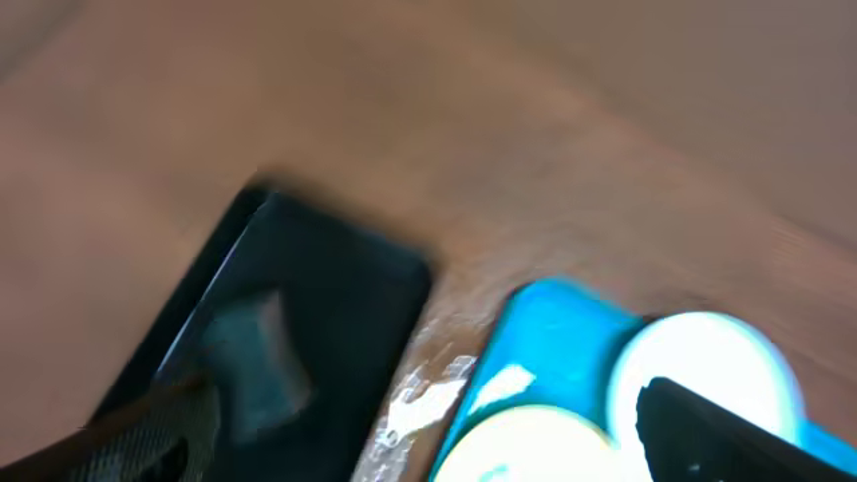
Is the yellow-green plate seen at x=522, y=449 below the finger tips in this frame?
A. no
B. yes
B
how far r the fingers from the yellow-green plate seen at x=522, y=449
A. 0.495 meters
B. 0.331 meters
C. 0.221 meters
B
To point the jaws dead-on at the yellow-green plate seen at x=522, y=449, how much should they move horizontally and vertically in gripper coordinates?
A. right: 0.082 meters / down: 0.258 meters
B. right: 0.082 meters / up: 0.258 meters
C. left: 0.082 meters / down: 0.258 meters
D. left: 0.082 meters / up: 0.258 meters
A
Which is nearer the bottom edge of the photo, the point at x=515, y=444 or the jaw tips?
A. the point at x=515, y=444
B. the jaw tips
A
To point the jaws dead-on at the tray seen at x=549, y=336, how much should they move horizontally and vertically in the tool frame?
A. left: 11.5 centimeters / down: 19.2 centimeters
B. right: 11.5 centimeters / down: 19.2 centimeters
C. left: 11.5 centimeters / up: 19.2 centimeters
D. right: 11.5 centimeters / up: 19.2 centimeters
B
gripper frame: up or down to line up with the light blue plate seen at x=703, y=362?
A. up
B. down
B
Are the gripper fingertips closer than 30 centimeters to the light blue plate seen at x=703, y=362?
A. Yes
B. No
B
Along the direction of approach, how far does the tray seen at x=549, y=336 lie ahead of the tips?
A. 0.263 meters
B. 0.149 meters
A
